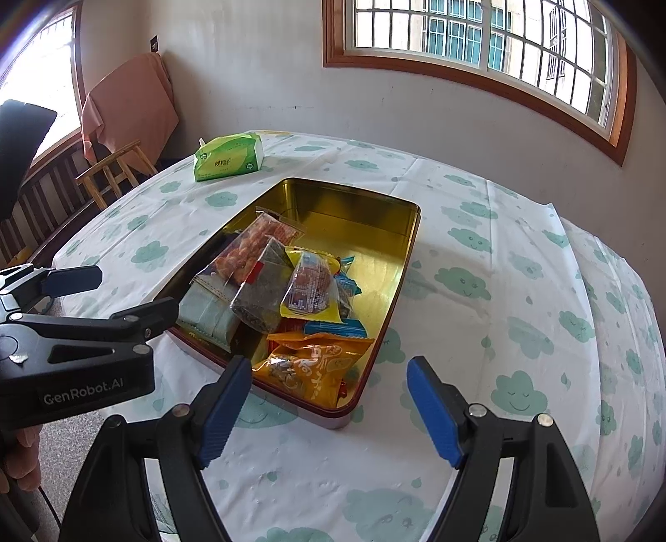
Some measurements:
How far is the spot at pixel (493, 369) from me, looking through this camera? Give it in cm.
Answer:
18.6cm
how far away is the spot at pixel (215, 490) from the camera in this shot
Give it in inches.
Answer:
5.0in
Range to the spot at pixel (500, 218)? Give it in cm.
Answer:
34.8cm
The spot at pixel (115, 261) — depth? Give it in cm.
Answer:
28.8cm
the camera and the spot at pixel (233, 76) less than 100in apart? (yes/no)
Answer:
Yes
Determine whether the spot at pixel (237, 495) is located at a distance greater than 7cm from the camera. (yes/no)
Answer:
Yes
